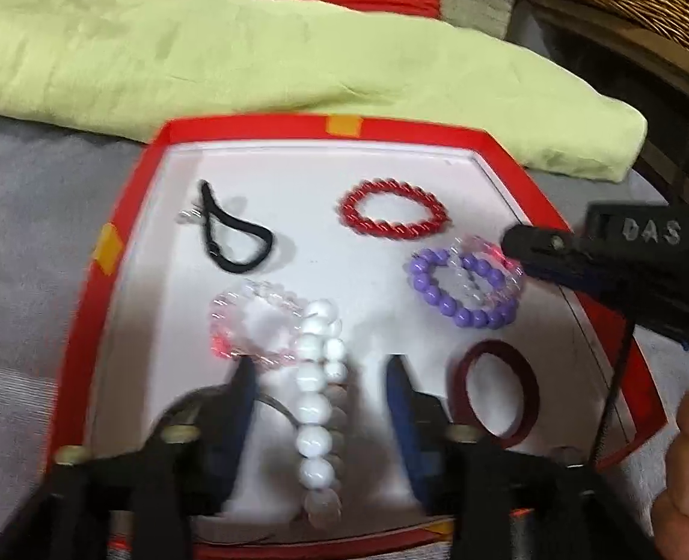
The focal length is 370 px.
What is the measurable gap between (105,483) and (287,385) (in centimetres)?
8.8

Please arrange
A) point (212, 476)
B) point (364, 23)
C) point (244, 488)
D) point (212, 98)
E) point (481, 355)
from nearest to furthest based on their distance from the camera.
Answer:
1. point (212, 476)
2. point (244, 488)
3. point (481, 355)
4. point (212, 98)
5. point (364, 23)

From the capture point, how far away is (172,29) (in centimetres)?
23.2

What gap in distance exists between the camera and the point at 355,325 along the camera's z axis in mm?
167

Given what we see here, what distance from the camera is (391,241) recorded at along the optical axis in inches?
8.18

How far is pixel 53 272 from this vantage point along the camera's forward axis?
16.1 centimetres

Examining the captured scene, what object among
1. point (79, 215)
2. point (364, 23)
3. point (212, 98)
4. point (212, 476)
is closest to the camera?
point (212, 476)

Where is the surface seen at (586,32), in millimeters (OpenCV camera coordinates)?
(515, -499, 509)

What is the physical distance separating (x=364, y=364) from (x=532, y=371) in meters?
0.082

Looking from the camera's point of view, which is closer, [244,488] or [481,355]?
[244,488]

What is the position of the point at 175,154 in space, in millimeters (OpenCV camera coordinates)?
(-124, -93, 241)

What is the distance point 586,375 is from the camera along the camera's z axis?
16.8 cm

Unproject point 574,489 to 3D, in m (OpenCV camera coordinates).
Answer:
(0.050, 0.045, 0.058)

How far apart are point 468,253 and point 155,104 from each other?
0.242 metres

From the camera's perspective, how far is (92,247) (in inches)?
7.05

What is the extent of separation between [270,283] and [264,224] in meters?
0.045

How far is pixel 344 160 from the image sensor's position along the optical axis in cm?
25.8

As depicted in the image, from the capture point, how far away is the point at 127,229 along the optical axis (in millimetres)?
171

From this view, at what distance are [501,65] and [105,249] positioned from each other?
39.6 centimetres

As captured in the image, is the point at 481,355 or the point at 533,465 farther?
the point at 481,355

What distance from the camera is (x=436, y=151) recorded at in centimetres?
28.5

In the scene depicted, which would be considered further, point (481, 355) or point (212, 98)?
point (212, 98)

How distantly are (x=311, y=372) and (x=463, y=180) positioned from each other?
20.9 cm
